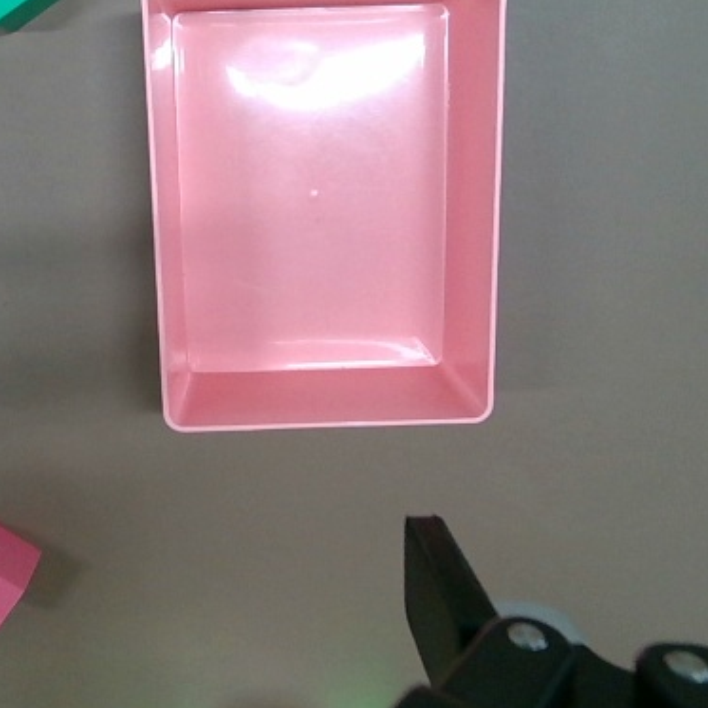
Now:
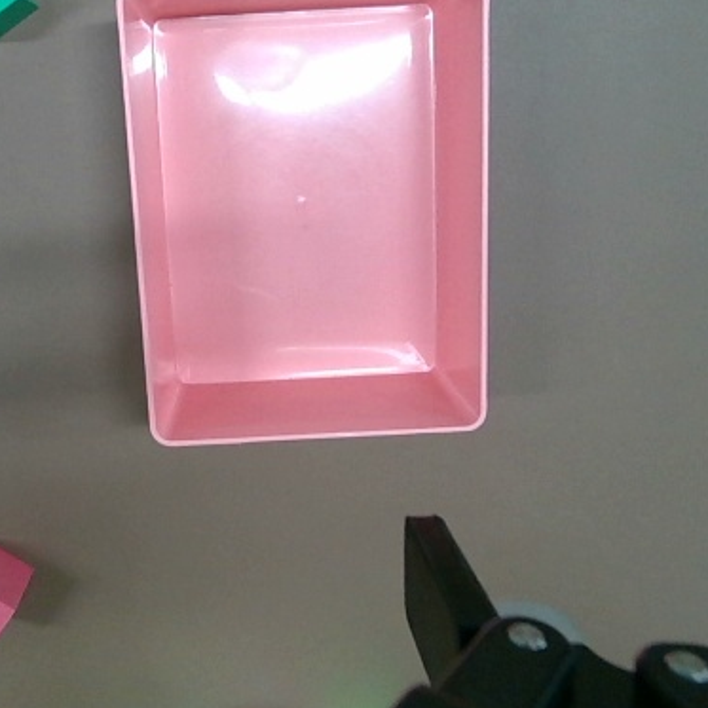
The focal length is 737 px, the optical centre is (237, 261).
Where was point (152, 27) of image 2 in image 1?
[173, 20]
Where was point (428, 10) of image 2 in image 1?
[443, 9]
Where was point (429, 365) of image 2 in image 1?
[436, 359]
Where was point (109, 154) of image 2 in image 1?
[126, 145]
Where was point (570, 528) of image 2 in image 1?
[571, 523]
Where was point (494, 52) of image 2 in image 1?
[508, 52]
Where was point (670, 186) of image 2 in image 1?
[678, 188]
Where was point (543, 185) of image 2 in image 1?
[553, 184]
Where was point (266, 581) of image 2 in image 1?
[271, 569]
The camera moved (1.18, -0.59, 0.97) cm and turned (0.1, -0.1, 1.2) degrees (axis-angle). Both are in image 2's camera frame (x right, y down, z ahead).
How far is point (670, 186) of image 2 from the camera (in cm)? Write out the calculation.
Match in image 1: (678, 188)
Lens distortion: small
Without the rotation = (678, 188) rotated by (-0.1, 0.1, -1.2) degrees = (678, 180)
Shift in x = 678 - 670 = 8 px, too small to triangulate
Depth by eye ≈ 59.2 cm
